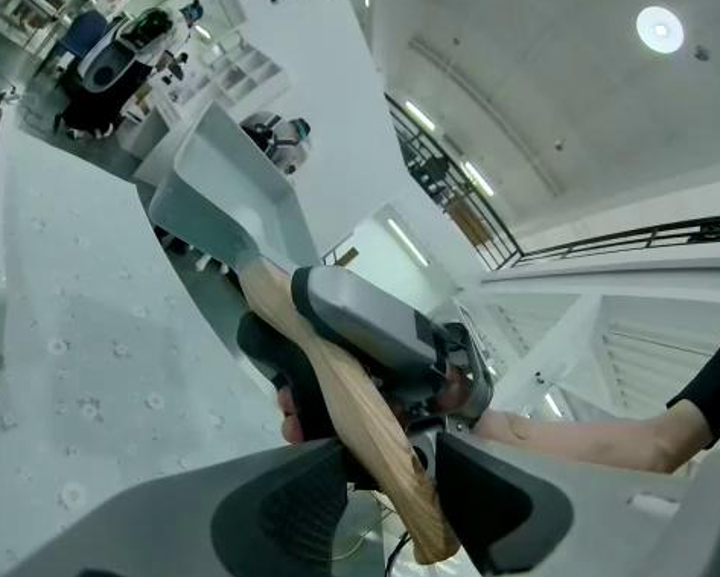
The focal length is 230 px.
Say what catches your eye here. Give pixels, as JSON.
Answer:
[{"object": "handle", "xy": [366, 416]}, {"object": "pan", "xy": [213, 195]}]

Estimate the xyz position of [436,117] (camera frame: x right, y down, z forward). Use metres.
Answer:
(1.999, -4.976, 5.731)

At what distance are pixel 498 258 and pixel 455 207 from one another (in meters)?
1.240

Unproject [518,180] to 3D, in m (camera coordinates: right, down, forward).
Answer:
(3.841, -2.861, 4.799)

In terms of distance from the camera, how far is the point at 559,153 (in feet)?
11.026

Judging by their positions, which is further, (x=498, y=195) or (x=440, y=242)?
(x=498, y=195)

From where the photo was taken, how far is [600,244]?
1.929m

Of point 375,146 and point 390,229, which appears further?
point 390,229

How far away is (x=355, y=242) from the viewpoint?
4.578 metres

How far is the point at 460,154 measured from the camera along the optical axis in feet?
19.140

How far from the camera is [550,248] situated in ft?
9.477

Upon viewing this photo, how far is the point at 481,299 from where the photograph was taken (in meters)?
3.439

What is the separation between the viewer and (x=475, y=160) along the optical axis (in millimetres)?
5609

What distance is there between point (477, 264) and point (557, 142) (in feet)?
10.383

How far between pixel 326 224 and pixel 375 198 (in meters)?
0.566

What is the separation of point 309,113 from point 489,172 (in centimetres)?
526.0

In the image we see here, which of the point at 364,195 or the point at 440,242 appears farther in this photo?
the point at 440,242

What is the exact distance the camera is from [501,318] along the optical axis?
3.734 metres
